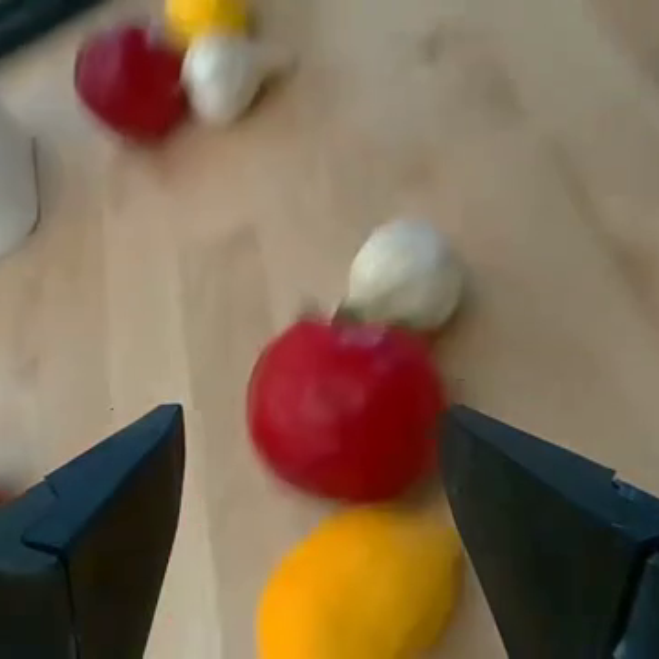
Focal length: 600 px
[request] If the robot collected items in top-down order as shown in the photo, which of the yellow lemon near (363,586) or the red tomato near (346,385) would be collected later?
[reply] The yellow lemon.
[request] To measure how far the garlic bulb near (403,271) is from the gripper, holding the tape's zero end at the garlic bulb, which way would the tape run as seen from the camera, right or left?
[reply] Left.
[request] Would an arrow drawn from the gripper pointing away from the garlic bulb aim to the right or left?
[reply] Left.
